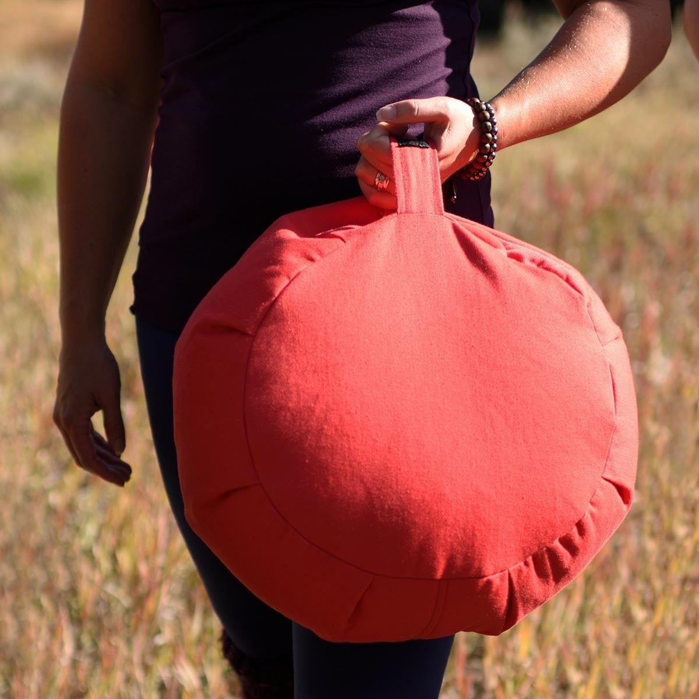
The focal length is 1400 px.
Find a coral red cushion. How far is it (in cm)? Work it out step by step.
Position in the image: (404, 419)
Endpoints: (184, 332), (624, 510)
Size in pixels = √((624 − 184)² + (510 − 332)²) = 475 px
Real size ≈ 38.0 cm
Distance from the camera = focal length × real size ÷ size in pixels = 1400 × 38.0 ÷ 475 = 112.0 cm
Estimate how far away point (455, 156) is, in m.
1.207
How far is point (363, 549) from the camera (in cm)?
109.7
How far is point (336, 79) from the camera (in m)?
1.256
